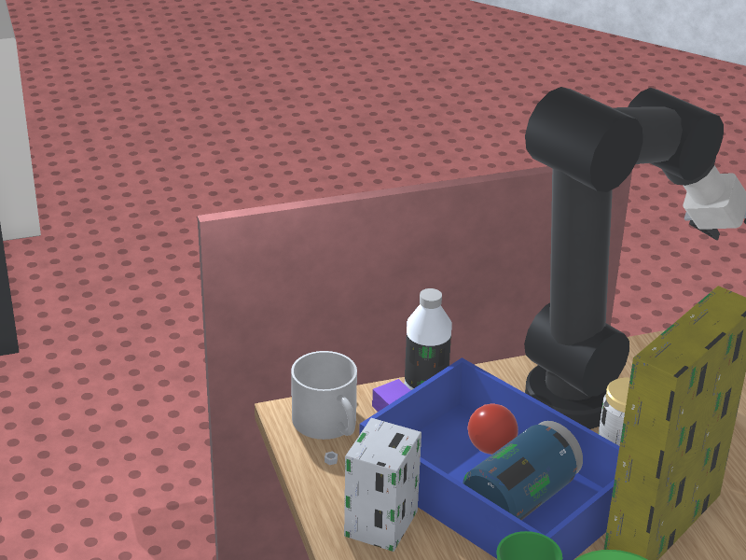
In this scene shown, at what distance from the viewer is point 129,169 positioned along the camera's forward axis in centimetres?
401.7

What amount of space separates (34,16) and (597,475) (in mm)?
3634

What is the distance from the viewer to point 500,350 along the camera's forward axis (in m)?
2.42

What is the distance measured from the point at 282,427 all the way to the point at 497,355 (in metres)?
0.63

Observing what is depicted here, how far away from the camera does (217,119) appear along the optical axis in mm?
4291

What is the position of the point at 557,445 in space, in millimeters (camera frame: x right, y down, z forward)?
(230, 206, 1750)

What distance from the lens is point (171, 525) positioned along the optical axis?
2.81 m

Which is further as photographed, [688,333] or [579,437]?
[579,437]

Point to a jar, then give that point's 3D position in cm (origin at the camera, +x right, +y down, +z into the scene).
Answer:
[528, 469], at (18.9, 23.0, 171.4)

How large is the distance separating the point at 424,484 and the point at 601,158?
0.46 m

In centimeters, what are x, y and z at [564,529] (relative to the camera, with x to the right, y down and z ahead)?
(22.5, 29.3, 164.6)

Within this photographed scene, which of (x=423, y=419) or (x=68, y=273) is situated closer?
(x=423, y=419)

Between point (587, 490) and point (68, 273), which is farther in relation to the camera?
point (68, 273)

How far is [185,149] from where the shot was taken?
4.12 metres

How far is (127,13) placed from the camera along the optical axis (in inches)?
194.90

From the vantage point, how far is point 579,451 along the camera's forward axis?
177.1cm

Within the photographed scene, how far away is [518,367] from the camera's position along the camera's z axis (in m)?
2.02

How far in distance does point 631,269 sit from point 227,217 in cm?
176.4
